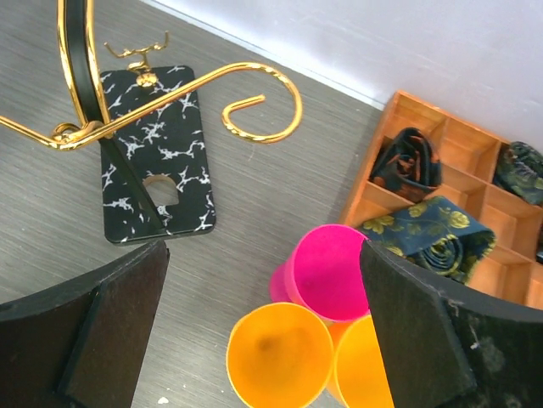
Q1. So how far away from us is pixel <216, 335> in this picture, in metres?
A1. approximately 0.410 m

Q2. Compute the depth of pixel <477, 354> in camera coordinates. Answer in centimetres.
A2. approximately 6.7 cm

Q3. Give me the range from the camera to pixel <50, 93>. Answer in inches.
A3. approximately 19.2 in

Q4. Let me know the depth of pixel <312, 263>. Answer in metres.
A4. approximately 0.353 m

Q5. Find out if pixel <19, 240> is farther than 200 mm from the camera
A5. yep

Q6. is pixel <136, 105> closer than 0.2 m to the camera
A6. nope

